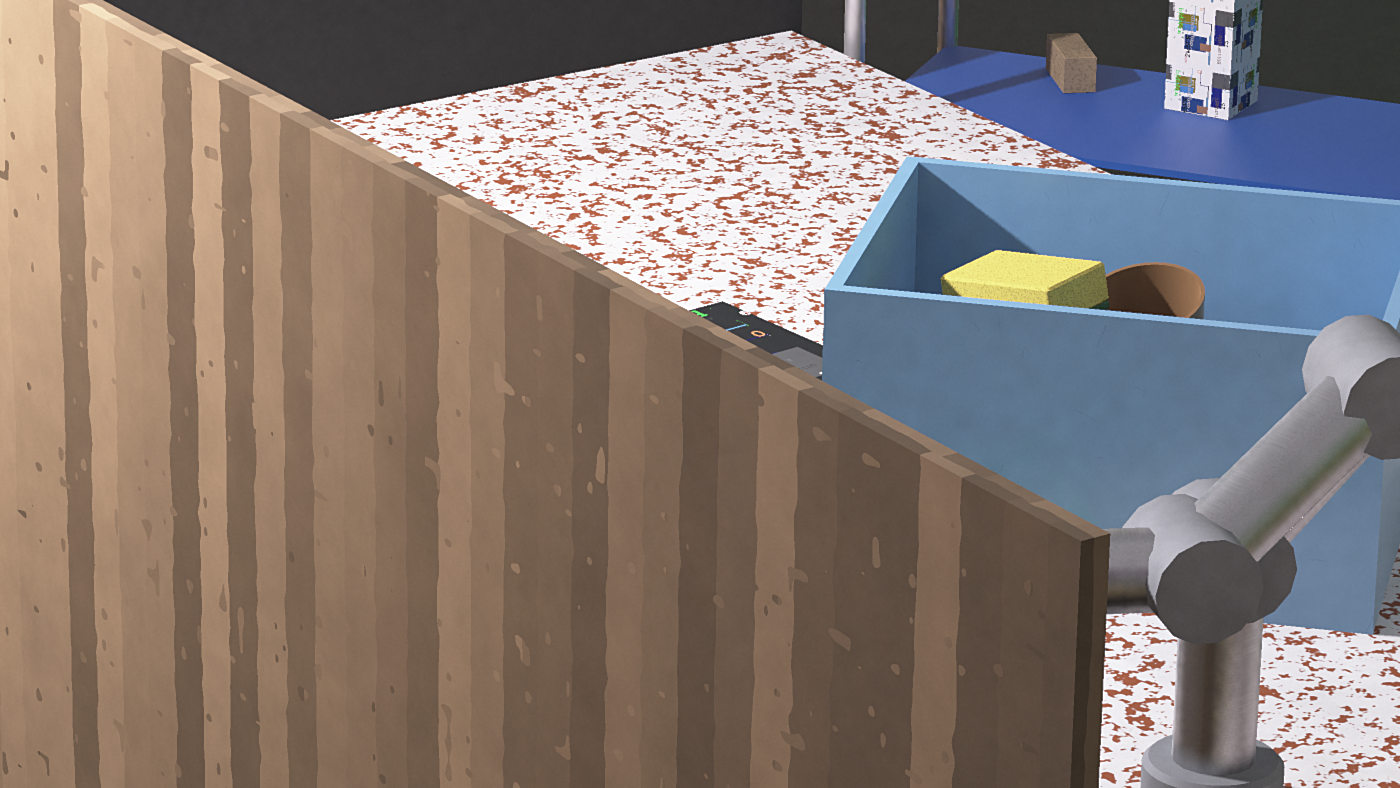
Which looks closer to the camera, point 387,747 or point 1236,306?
point 387,747

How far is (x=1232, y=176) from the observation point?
5.068 m

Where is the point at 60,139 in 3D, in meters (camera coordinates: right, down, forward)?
(-0.448, -0.178, 3.881)

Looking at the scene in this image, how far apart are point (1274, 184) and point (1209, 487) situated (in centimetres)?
150.5

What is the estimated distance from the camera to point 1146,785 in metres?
3.615

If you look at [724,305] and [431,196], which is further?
[724,305]

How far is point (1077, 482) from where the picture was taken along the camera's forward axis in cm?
391.0

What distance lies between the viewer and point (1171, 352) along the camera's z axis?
12.660 feet

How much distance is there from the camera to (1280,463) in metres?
3.493

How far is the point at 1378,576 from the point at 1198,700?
36.1 cm

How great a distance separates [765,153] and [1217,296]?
0.795 m

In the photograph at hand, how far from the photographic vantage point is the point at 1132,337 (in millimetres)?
3862

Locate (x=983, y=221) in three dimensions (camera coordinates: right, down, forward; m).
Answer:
(0.213, -0.130, 4.167)

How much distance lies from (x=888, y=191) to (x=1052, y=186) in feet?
0.435

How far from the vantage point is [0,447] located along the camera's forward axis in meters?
4.062

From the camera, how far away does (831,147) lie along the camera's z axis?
4.873 metres
